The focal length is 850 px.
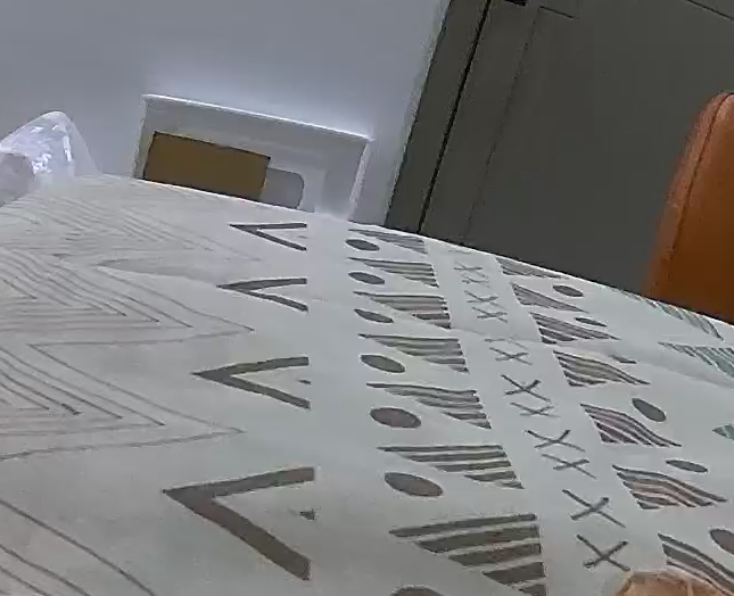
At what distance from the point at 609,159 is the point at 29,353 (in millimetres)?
1567

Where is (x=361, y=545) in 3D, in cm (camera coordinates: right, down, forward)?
(-0.2, 7.0, 23.3)

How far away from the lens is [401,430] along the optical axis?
29.8cm

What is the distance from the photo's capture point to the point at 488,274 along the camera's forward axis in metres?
0.488

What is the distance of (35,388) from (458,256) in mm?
295

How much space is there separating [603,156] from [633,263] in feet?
0.812

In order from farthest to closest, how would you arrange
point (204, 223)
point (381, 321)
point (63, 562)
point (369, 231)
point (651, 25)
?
point (651, 25)
point (369, 231)
point (204, 223)
point (381, 321)
point (63, 562)

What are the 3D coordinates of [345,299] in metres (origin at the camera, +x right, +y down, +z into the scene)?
(-0.010, 0.001, 0.402)

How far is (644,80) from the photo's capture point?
163.6cm

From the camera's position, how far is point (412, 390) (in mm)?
332

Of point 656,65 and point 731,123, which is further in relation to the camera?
point 656,65

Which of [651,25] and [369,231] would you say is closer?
[369,231]

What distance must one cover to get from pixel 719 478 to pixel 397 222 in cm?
144.3

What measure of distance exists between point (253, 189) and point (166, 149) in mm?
193

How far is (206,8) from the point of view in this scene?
159.7 cm

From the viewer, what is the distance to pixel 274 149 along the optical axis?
167.2 centimetres

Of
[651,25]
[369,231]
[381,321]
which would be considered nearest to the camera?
[381,321]

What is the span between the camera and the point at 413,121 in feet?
5.508

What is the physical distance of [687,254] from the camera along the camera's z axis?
694 mm

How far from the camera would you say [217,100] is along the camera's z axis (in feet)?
5.456

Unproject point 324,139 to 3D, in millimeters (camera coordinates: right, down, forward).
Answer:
(-85, -319, 1672)

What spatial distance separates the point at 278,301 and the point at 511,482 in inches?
5.89

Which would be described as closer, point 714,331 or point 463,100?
point 714,331
